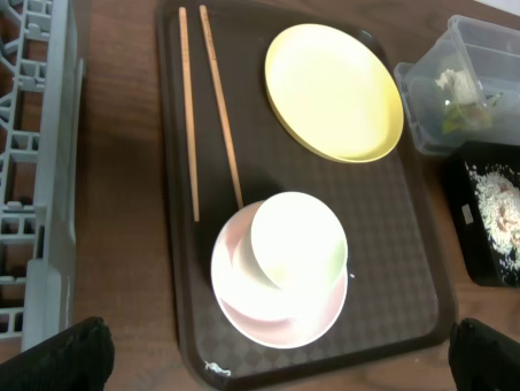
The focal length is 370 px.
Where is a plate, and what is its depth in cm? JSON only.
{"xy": [333, 90], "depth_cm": 45.1}
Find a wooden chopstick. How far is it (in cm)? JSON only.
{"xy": [231, 147], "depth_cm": 36.9}
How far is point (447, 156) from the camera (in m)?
0.497
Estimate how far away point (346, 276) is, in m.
0.356
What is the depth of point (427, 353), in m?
0.394
